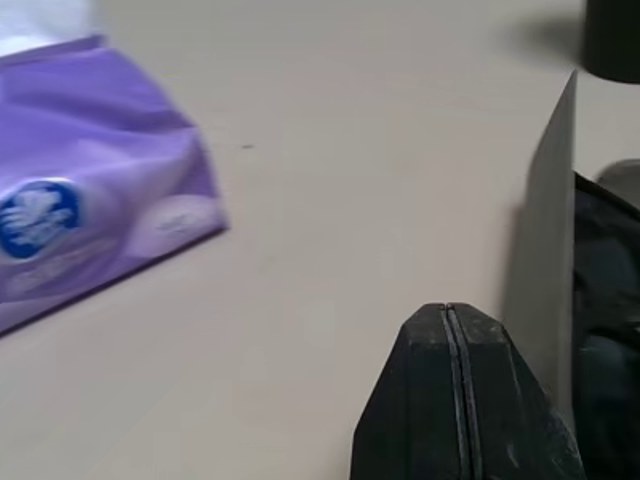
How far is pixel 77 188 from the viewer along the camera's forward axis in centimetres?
20.3

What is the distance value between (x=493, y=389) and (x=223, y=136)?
0.248 metres

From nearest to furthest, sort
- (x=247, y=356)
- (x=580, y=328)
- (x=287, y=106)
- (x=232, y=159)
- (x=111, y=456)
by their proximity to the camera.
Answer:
(x=580, y=328) → (x=111, y=456) → (x=247, y=356) → (x=232, y=159) → (x=287, y=106)

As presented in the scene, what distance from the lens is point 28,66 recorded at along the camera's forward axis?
0.221 metres

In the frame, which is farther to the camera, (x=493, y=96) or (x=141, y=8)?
(x=141, y=8)

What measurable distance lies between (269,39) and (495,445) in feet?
1.248

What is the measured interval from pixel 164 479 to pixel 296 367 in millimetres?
47

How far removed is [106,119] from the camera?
0.213 metres

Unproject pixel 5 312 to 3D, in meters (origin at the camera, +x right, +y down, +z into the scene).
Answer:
(-0.099, 0.023, 0.208)

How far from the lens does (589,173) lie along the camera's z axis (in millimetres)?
249

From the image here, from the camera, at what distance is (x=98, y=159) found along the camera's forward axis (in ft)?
0.677

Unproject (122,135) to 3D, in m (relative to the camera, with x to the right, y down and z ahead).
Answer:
(-0.063, -0.034, 0.211)

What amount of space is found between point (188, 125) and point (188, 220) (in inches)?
1.37

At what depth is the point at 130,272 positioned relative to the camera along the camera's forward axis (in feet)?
0.769

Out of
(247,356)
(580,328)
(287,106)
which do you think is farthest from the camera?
(287,106)

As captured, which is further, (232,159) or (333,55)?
(333,55)

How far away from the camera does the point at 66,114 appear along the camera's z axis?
0.695 ft

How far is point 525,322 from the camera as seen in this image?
0.151m

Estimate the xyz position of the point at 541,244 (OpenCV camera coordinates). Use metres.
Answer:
(0.058, 0.001, 0.157)

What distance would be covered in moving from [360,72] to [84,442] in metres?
0.252

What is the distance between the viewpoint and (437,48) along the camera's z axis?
0.377m

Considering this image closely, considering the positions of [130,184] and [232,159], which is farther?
[232,159]

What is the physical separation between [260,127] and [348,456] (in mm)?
197
